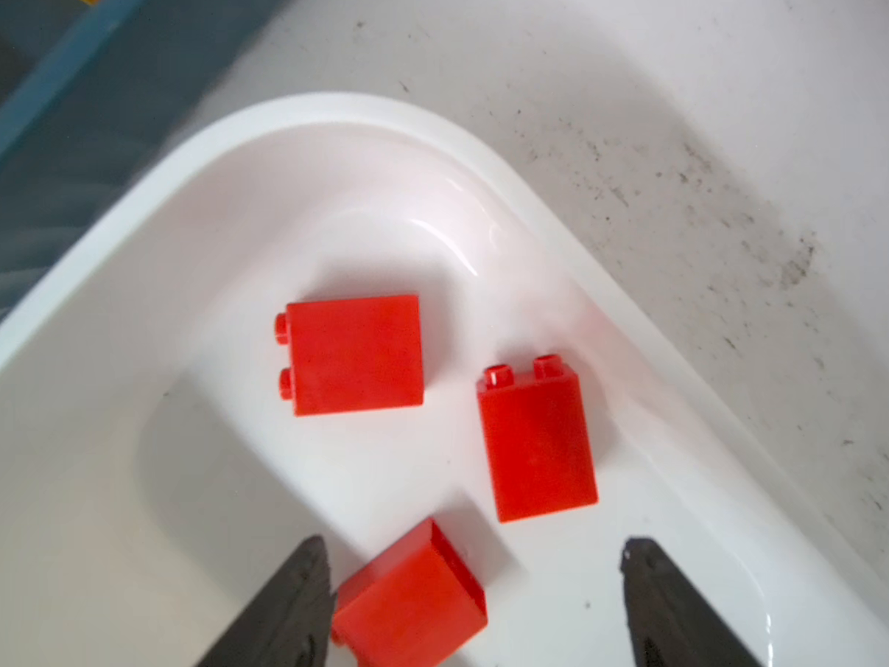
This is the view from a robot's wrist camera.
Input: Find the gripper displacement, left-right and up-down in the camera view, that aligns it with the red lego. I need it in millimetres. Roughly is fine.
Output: left: 19 millimetres, then down: 66 millimetres
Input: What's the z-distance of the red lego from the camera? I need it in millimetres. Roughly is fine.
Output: 155 millimetres
